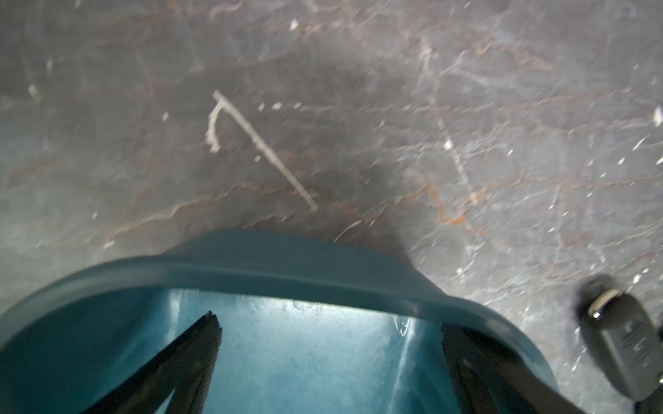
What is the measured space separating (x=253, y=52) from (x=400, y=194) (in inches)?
3.79

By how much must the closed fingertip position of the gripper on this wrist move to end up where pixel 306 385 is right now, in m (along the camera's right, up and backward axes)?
(-0.014, -0.050, -0.038)

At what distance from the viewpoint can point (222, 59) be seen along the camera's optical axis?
10.6 cm

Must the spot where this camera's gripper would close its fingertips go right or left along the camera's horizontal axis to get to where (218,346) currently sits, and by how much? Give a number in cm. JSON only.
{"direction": "left", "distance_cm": 4.8}

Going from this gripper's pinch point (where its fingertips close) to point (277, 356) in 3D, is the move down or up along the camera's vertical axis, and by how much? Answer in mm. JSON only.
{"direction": "down", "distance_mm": 32}

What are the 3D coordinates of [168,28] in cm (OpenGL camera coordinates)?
(-7.2, 7.0, -10.2)

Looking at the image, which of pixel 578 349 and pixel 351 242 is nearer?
pixel 351 242

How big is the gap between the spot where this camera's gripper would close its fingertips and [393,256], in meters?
0.053

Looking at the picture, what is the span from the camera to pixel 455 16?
0.112 metres

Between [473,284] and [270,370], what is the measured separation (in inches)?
4.94

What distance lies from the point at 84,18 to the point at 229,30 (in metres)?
0.060

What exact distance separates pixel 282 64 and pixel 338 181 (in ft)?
0.190

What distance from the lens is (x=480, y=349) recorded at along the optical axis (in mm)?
71

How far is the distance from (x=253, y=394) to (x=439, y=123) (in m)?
0.172

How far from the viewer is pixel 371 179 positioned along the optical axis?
12.1 centimetres

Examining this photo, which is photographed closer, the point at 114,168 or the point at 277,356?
the point at 114,168

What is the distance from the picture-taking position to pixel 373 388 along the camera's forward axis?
13.8cm

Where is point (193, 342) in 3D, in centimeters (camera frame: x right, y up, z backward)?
(-4.7, -4.6, -8.0)

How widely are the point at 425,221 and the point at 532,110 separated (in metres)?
0.079

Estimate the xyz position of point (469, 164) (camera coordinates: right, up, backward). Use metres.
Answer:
(0.075, 0.017, -0.125)

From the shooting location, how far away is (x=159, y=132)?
10.8 cm

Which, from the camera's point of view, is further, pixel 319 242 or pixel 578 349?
pixel 578 349

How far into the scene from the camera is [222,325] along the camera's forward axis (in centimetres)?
12.4

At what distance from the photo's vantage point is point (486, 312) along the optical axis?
6.9cm

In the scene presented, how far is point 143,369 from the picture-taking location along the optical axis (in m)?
0.066
